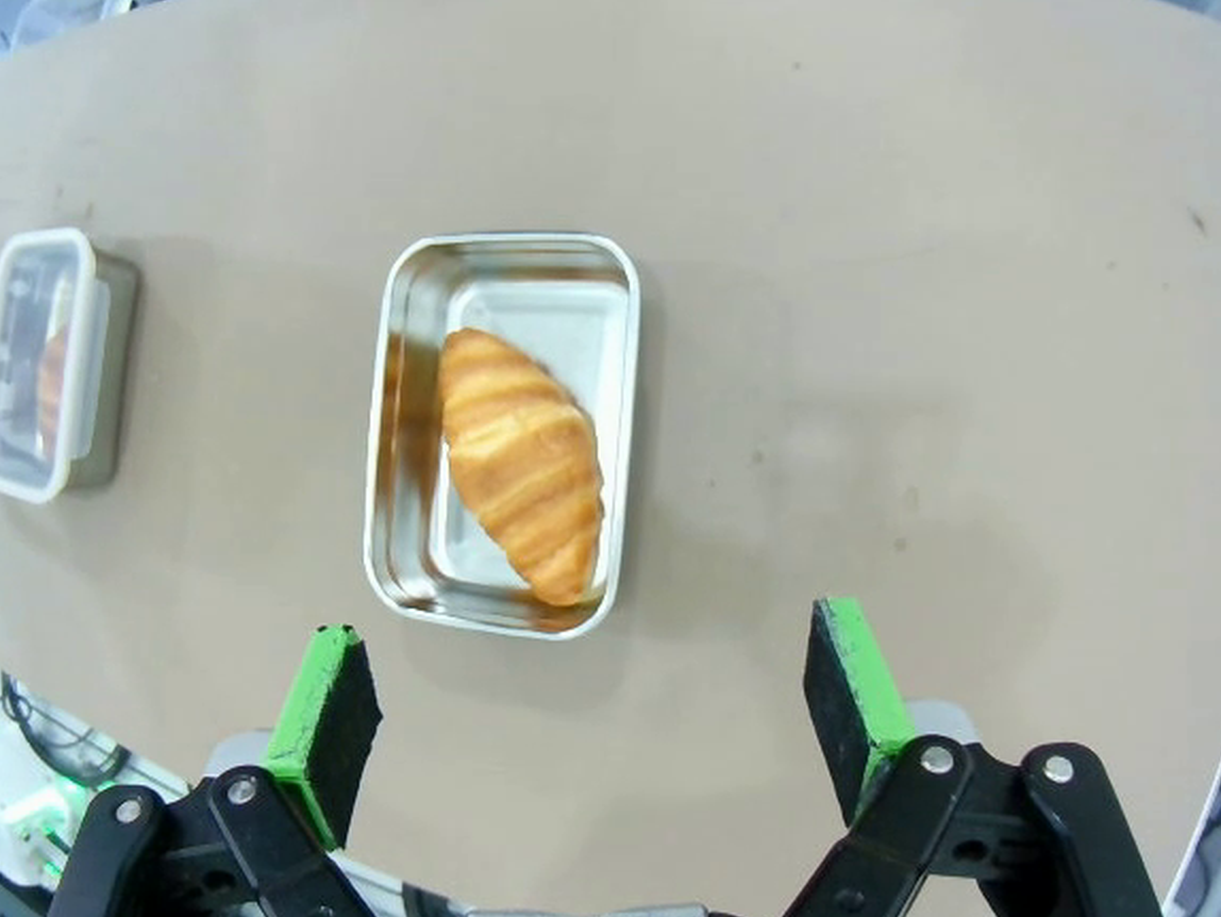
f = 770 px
Operator: What is the length of the croissant located at (520,437) at its widest or tallest, whichever is longer in m?
Robot: 0.129 meters
Operator: Compared to 0.04 meters, is the croissant located at (520,437) wider?
Robot: Yes
